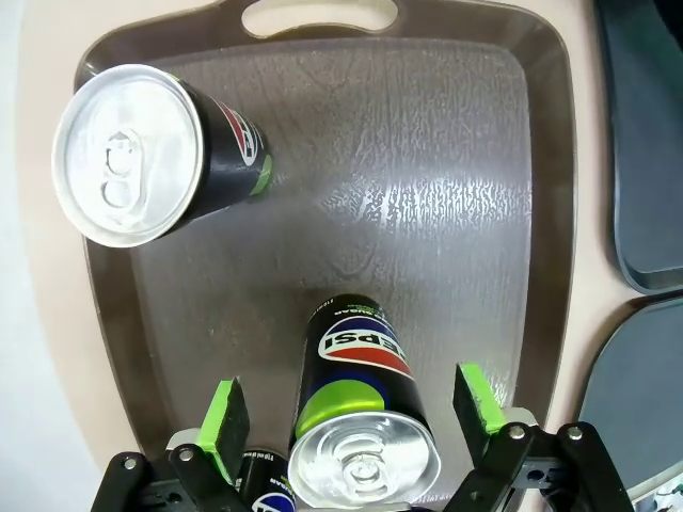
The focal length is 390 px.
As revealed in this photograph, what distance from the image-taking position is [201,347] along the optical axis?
0.759 ft

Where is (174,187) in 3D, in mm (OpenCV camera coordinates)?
(-44, -20, 95)

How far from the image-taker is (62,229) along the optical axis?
0.693ft

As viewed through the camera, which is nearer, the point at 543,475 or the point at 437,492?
the point at 543,475

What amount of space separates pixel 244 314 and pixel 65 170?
0.149 meters

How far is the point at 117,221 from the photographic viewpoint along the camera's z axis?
96 mm

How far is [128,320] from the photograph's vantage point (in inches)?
8.54

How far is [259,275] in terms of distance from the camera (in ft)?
0.730

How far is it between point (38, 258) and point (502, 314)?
1.054 ft

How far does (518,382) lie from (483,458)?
19.0 centimetres

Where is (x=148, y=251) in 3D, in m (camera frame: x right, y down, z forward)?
(-0.117, -0.006, 0.216)

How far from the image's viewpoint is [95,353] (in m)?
0.232

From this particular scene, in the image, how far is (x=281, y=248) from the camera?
219 mm

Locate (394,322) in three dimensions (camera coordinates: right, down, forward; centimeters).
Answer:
(3.2, 3.8, 23.2)

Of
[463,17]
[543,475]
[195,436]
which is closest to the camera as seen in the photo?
[543,475]

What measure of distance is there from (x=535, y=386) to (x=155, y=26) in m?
0.330

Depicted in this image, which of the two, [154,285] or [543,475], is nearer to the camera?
[543,475]

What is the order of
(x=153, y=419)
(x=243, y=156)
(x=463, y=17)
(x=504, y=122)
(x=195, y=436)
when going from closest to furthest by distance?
(x=195, y=436), (x=243, y=156), (x=463, y=17), (x=504, y=122), (x=153, y=419)

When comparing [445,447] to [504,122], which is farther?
[445,447]

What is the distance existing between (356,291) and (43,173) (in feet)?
0.742

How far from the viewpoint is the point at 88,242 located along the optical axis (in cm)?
18.8

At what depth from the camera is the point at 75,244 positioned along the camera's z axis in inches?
8.43

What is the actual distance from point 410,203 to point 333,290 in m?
0.067
